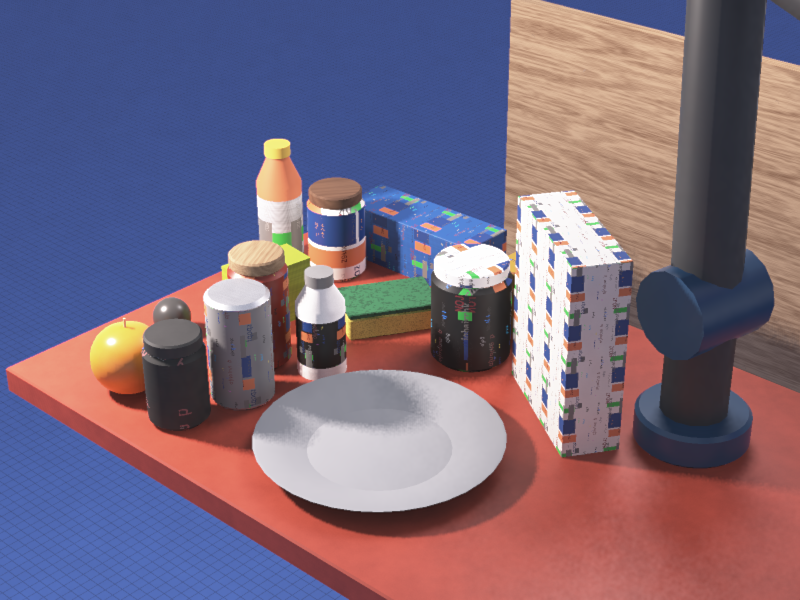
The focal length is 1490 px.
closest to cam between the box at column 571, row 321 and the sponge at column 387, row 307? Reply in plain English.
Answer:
Looks like the box.
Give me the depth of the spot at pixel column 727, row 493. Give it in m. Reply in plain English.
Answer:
Depth: 1.38m.
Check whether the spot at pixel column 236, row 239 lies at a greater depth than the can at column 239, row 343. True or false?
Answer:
true
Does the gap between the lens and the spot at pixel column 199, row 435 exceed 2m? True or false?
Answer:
false
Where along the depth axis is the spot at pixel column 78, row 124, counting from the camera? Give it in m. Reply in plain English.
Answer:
That's 4.21m.
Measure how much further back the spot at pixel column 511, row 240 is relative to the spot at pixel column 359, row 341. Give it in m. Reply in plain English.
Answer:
By about 0.58m.
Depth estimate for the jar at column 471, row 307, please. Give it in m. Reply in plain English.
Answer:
Close to 1.53m.
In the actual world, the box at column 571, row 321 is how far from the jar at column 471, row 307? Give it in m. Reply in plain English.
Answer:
The distance is about 0.19m.
